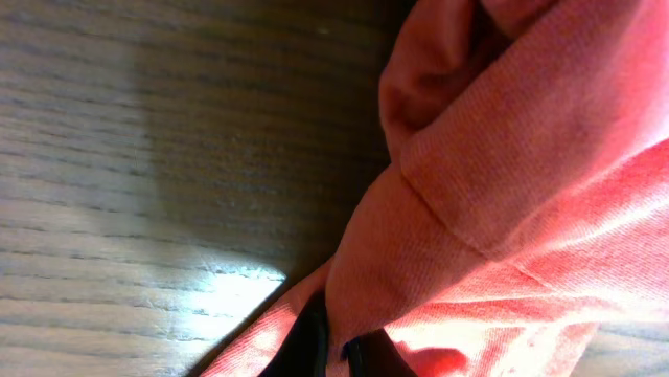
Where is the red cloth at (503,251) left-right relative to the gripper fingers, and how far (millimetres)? Roughly 42 millimetres to the right for the red cloth at (503,251).
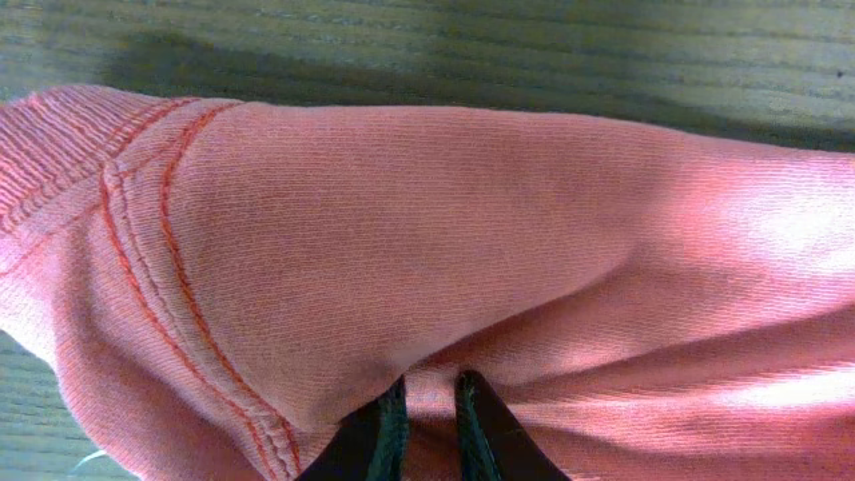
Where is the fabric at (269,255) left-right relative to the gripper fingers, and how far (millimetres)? Roughly 29 millimetres to the left for the fabric at (269,255).
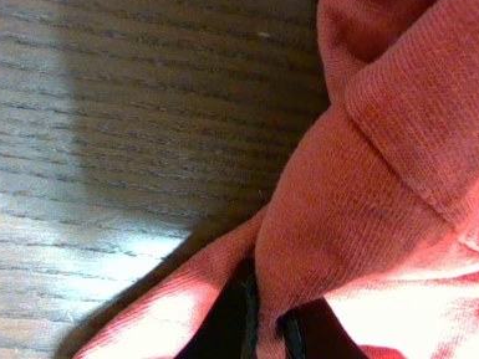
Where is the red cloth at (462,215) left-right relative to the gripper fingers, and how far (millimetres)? Roughly 41 millimetres to the right for the red cloth at (462,215).
